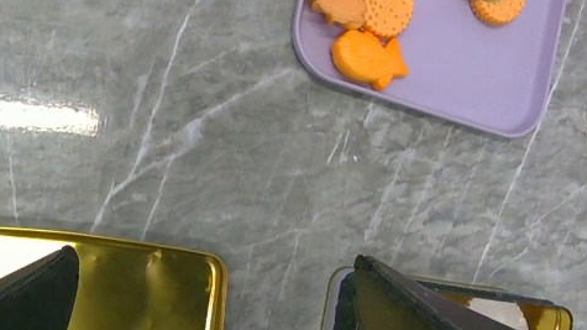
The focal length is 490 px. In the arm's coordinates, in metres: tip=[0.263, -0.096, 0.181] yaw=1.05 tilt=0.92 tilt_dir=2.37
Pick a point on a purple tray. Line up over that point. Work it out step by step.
Purple tray: at (480, 76)
Spot straight below the gripper: (144, 231)
Error right in the image ≈ 0.257 m
Error up in the image ≈ 0.119 m
Image right, in the arm's axes = (cos(yaw), sin(yaw)) = (cos(1.05), sin(1.05)) = (0.498, 0.867)
Image up, in the arm's axes = (-sin(yaw), cos(yaw)) = (-0.867, 0.498)
Move = error right * image right + error up * image up = 0.257 * (0.498, 0.867) + 0.119 * (-0.867, 0.498) = (0.025, 0.282) m
Goal = tip + move = (0.263, -0.096) + (0.025, 0.282) = (0.288, 0.186) m
Distance to move = sqrt(0.025^2 + 0.282^2) = 0.283 m
Lined up to begin with (within 0.02 m)? 0.283 >= 0.02, so no
